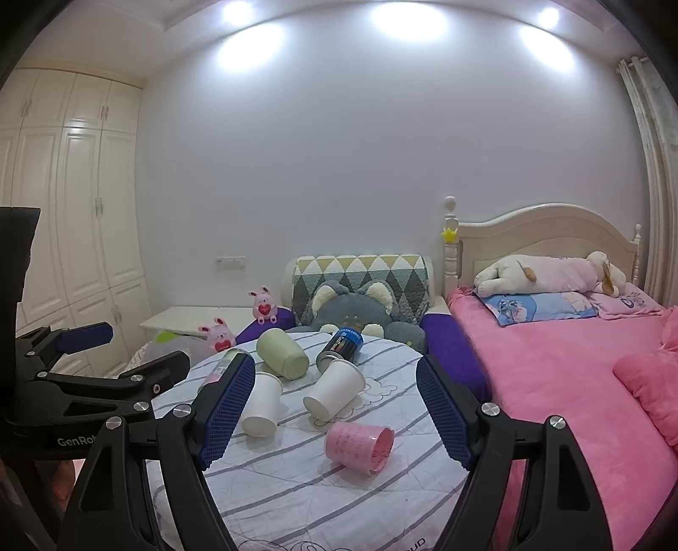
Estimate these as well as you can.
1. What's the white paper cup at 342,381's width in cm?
About 5.7 cm.
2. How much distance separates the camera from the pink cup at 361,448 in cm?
About 24.9 cm.
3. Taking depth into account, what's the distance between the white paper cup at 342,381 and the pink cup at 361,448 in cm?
About 13.2 cm.
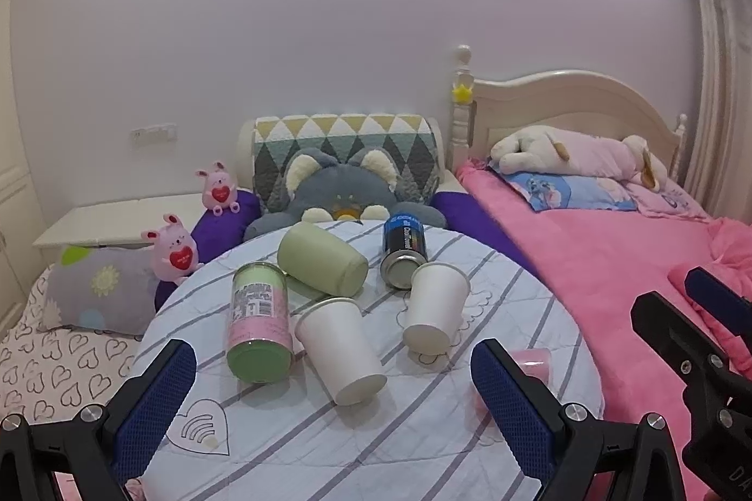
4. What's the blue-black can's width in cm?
About 5.5 cm.
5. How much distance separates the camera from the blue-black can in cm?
About 40.5 cm.
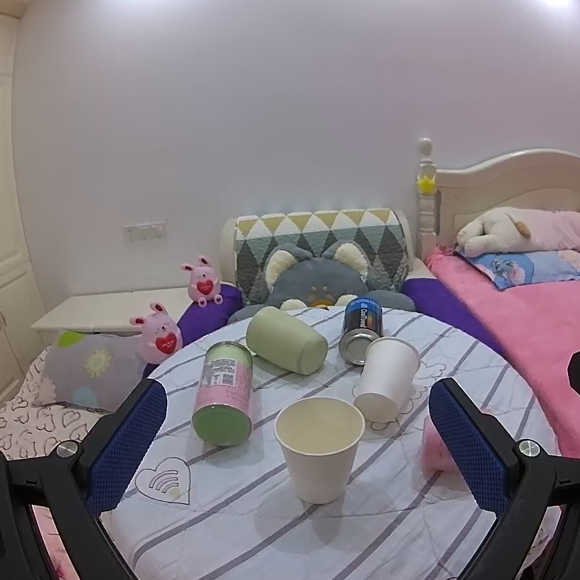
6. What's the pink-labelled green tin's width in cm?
About 5.9 cm.
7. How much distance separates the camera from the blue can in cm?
About 45.1 cm.
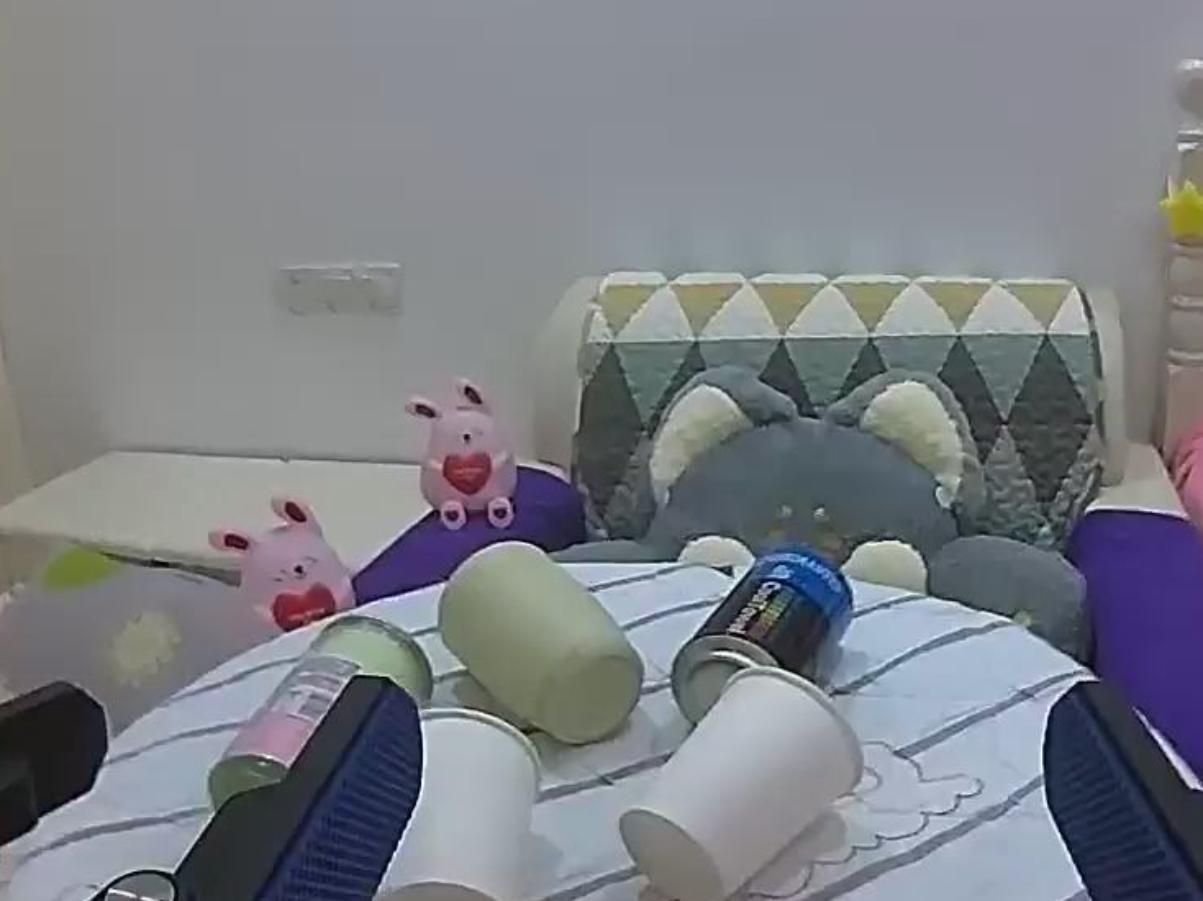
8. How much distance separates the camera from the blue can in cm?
About 48.7 cm.
